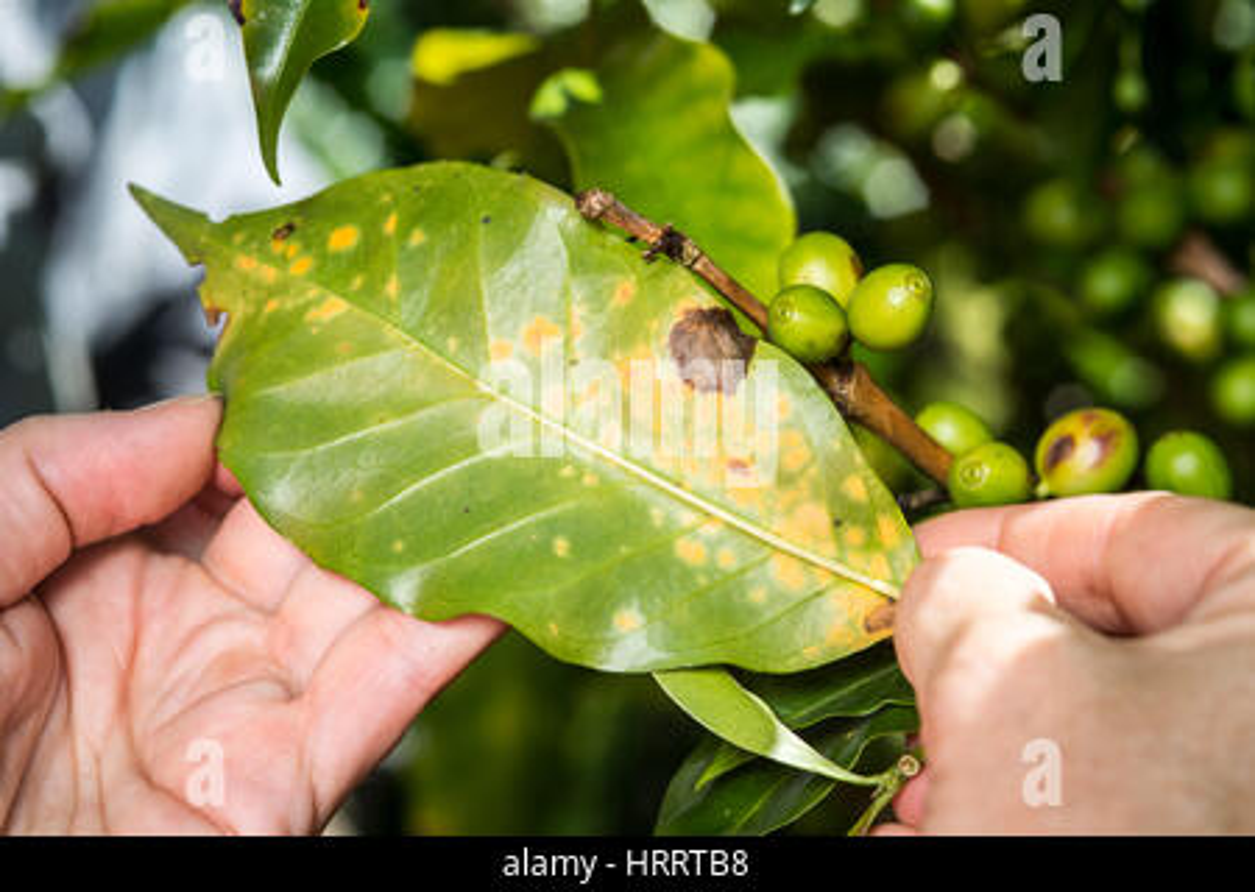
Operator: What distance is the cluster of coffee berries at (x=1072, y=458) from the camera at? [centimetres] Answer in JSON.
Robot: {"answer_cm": 24.5}
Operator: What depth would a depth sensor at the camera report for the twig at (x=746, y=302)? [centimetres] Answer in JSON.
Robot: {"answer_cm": 23.8}
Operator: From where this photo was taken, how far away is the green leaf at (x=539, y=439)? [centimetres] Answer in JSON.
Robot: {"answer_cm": 23.4}
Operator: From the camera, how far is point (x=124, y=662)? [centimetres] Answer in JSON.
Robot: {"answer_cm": 26.4}
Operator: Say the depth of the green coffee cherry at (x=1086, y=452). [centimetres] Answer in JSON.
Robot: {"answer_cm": 24.5}
